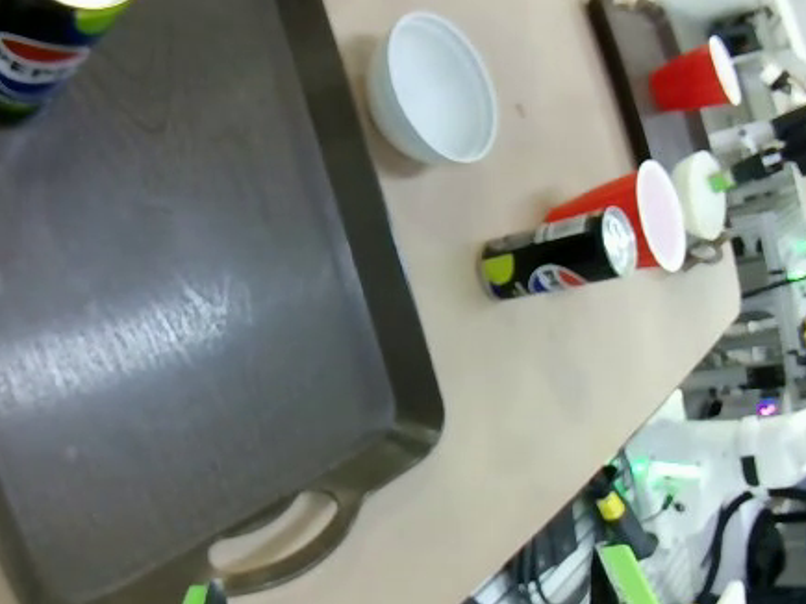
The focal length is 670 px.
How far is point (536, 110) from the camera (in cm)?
62.8
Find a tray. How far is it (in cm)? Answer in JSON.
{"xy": [165, 306], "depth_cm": 33.3}
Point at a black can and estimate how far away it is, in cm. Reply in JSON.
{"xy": [569, 254], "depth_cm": 46.8}
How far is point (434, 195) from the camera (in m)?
0.497
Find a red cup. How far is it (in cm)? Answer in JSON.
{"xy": [701, 78], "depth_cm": 79.9}
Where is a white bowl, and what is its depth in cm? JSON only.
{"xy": [432, 99], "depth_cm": 50.3}
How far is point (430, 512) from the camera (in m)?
0.452
